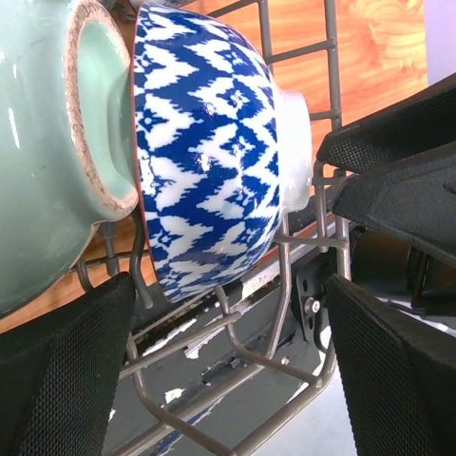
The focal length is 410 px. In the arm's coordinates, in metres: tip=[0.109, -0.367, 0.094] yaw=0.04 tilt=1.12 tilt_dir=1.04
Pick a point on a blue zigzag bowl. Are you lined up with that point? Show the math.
Blue zigzag bowl: at (224, 142)
Going straight down, the gripper lands at: (223, 282)
Offset right in the image ≈ -0.021 m
Offset up in the image ≈ 0.046 m
Image right, in the arm's axes = (cos(yaw), sin(yaw)) = (cos(0.04), sin(0.04)) = (0.999, 0.040)
Image up, in the arm's axes = (-sin(yaw), cos(yaw)) = (-0.040, 0.999)
Move = offset right * image right + offset up * image up = -0.021 * (0.999, 0.040) + 0.046 * (-0.040, 0.999) = (-0.023, 0.045) m
Goal = tip + move = (0.109, -0.367) + (-0.023, 0.045) = (0.086, -0.322) m
Length of the move = sqrt((-0.023)^2 + 0.045^2) = 0.051 m
Lined up (within 0.02 m)? 0.051 >= 0.02, so no
